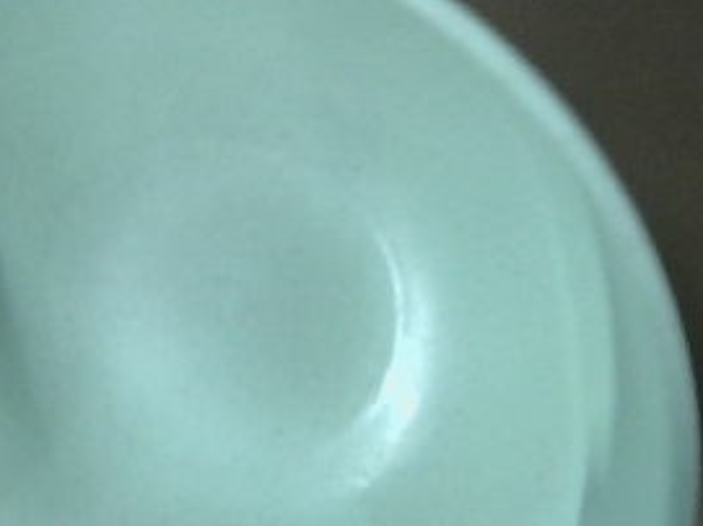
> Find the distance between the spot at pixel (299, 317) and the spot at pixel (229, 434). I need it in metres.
Around 0.023m
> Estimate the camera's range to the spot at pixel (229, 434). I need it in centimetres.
Around 19.0cm
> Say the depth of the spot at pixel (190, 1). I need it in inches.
Around 6.1in
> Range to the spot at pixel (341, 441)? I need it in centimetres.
Around 18.7cm
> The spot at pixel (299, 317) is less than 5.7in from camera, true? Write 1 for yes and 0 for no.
0
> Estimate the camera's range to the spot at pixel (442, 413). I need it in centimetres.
Around 17.9cm
